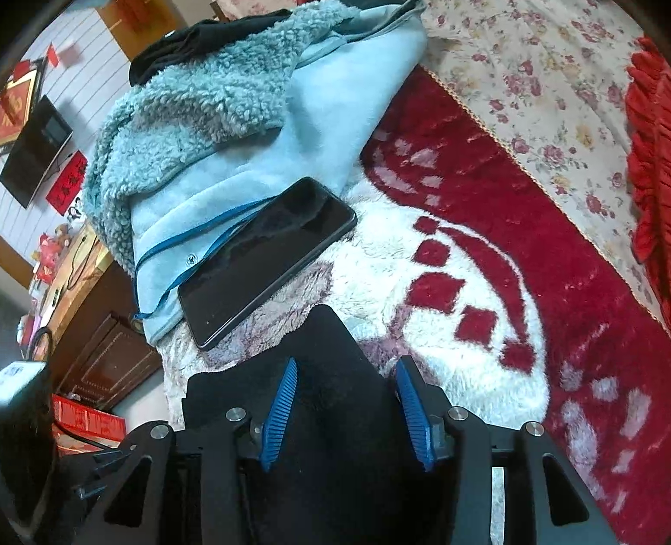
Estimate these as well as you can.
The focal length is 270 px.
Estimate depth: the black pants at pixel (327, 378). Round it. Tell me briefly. Estimated at 12 centimeters.
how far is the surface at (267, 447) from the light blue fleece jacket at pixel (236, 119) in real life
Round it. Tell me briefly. About 22 centimeters.
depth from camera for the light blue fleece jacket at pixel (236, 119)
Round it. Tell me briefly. It's 18 centimeters away.
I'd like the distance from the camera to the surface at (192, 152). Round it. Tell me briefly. About 20 centimeters from the camera.
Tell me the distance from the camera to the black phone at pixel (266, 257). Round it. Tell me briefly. I'd estimate 20 centimeters.
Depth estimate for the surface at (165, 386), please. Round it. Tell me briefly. That's 20 centimeters.
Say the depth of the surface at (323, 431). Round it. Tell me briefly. It's 10 centimeters away.
